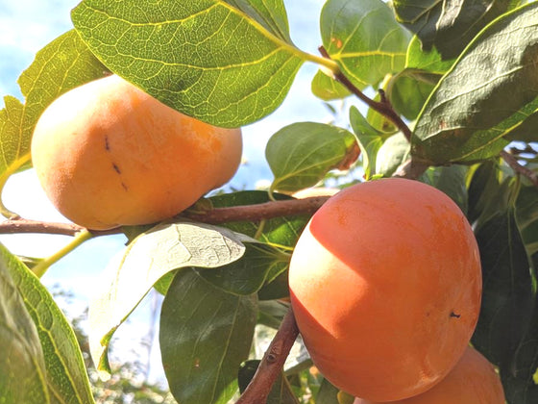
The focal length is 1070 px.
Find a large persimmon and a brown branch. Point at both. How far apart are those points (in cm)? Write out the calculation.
Large persimmon: at (386, 288), depth ~ 35.4 cm
Brown branch: at (371, 102), depth ~ 42.6 cm
Offset across the image ~ 7.4 cm
Depth offset = 42.6 - 35.4 = 7.2 cm
Distance = sqrt(offset across the image**2 + depth offset**2) = sqrt(7.4**2 + 7.2**2) = 10.3 cm
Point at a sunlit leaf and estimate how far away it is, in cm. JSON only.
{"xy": [150, 270], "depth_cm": 34.9}
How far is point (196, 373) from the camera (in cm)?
41.9
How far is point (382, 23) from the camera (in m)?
0.462
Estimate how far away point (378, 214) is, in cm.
36.3
